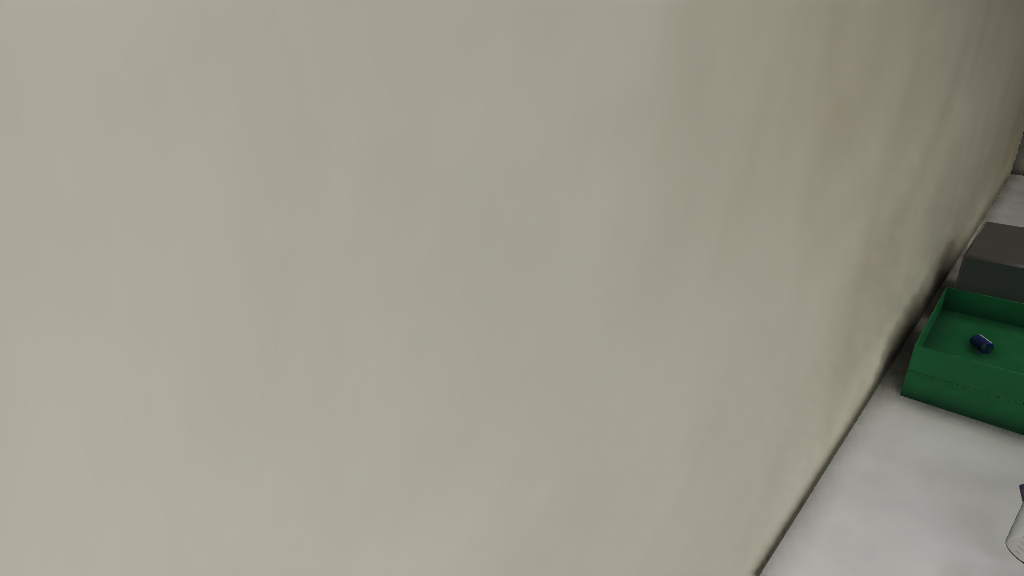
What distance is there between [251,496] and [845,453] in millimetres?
1077

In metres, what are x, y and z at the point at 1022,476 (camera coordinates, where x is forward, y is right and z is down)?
(0.989, 0.799, 0.295)

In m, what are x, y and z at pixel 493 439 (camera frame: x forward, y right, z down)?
(0.297, -0.009, 0.071)

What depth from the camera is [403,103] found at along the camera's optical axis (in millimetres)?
207

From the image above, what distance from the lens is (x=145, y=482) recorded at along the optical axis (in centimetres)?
17.5

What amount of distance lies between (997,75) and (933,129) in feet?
2.162

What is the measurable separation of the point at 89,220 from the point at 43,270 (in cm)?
1.5

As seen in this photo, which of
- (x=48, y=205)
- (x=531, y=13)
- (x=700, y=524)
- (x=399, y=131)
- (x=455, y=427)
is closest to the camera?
(x=48, y=205)

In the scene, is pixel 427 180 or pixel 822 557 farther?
pixel 822 557

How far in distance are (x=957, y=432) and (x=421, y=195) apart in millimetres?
1215

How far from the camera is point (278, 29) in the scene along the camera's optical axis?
0.170 meters

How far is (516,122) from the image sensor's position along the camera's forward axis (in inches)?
9.87

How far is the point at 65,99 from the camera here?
0.454 feet

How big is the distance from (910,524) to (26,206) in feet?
3.549

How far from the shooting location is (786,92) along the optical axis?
1.522 ft

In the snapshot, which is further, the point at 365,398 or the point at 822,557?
the point at 822,557

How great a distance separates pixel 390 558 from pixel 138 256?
165mm

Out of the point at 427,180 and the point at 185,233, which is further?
the point at 427,180

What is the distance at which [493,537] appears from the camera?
0.319 m

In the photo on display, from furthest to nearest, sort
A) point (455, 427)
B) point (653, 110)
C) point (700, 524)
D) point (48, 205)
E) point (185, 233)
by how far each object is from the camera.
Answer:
1. point (700, 524)
2. point (653, 110)
3. point (455, 427)
4. point (185, 233)
5. point (48, 205)

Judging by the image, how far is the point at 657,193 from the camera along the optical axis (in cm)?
35.5

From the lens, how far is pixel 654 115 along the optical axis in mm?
330

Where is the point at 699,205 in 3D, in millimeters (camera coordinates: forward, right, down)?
(401, 119, -52)
